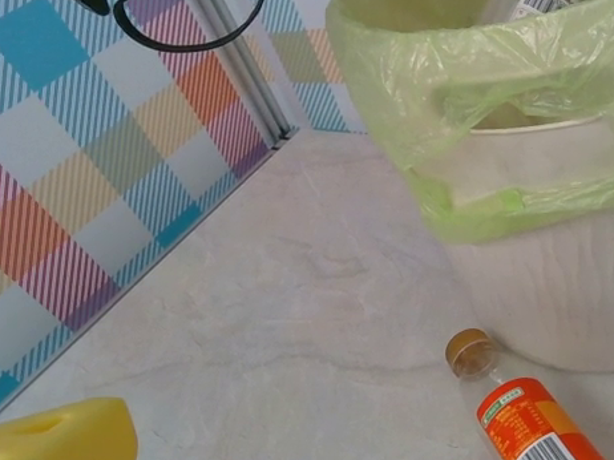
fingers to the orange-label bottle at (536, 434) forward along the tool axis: 168 millimetres.
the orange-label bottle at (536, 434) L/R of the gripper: Right.
